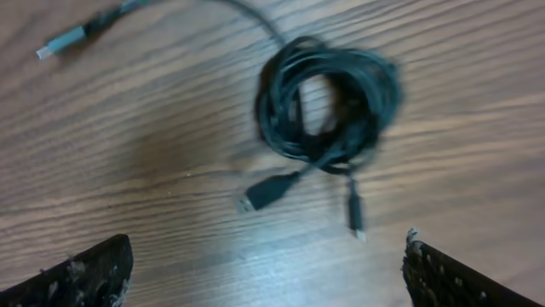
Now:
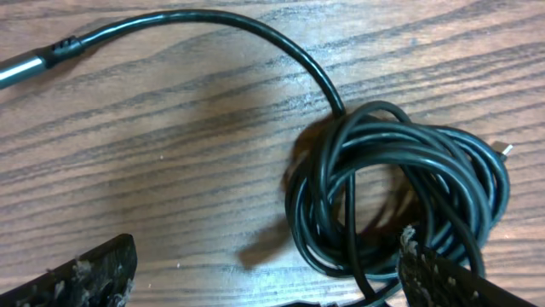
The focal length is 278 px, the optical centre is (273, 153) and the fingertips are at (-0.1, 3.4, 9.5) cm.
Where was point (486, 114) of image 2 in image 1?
[387, 42]
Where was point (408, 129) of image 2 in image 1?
[327, 52]
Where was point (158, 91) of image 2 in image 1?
[159, 49]
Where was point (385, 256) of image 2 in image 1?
[331, 146]
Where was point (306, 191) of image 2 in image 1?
[267, 104]
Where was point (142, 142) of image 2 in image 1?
[153, 86]
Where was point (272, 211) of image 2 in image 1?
[249, 127]
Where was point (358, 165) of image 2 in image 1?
[299, 79]
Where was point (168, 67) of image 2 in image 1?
[164, 31]
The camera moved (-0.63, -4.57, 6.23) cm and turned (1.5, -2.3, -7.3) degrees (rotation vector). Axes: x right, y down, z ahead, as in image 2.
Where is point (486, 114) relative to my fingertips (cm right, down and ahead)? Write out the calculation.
Same point in image 1: (387, 42)
Lens distortion: small
Corrected for the turn = (387, 42) rotated by (-1.5, 2.3, 7.3) degrees = (412, 65)
Shift in x = 412 - 486 = -74 px
Pixels from centre = 412 - 273 = 139 px
Depth = (focal length * move right - pixels from centre * move ahead) / shift = (278 * (-0.63) - 139 * 6.23) / (-74) = (-175.14 - 865.97) / (-74) = -1041.11 / (-74) = 14.1 cm
Right of the camera ~ 11.0 cm
Down from the camera ~ -2.0 cm
From the fingertips = (right, down, depth) - fingertips = (11.0, -2.0, 14.1) - (-0.1, 3.4, 9.5) = (11.1, -5.4, 4.6) cm
Between the fingers? no
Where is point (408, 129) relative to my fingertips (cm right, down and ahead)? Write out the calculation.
Same point in image 1: (327, 52)
Lens distortion: small
Corrected for the turn = (327, 52) rotated by (-1.5, 2.3, 7.3) degrees = (350, 68)
Shift in y = 68 - 129 = -61 px
Pixels from centre = 68 - 153 = -85 px
Depth = (focal length * move down - pixels from centre * move ahead) / shift = (278 * (-4.57) - (-85) * 6.23) / (-61) = (-1270.46 - (-529.55)) / (-61) = -740.91 / (-61) = 12.1 cm
Right of the camera = (x - centre x) * depth / focal length = (408 - 273) * 12.1 / 278 = 5.9 cm
Down from the camera = (y - centre y) * depth / focal length = (129 - 153) * 12.1 / 278 = -1.0 cm
From the fingertips = (right, down, depth) - fingertips = (5.9, -1.0, 12.1) - (-0.1, 3.4, 9.5) = (6.0, -4.4, 2.6) cm
Between the fingers? no
